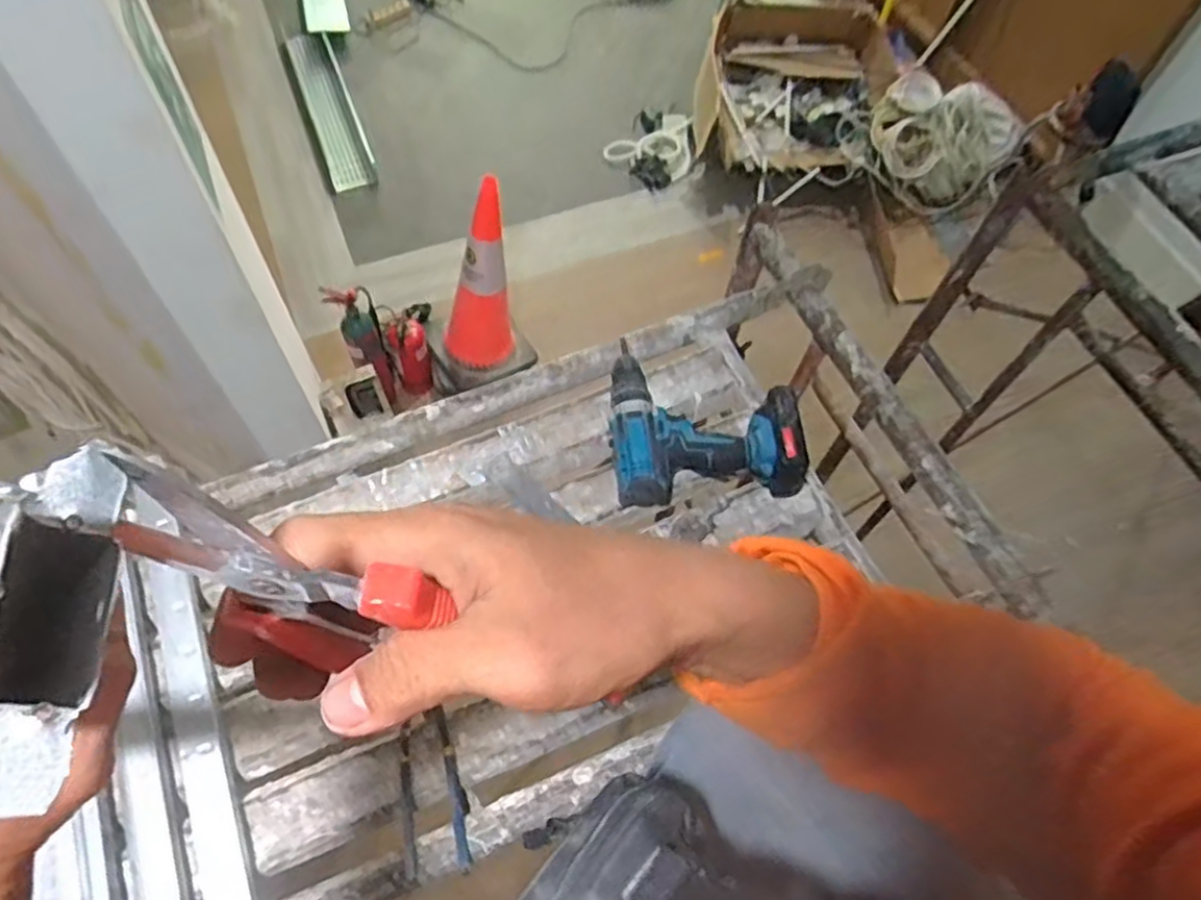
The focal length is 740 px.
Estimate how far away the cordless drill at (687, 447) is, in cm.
85.1
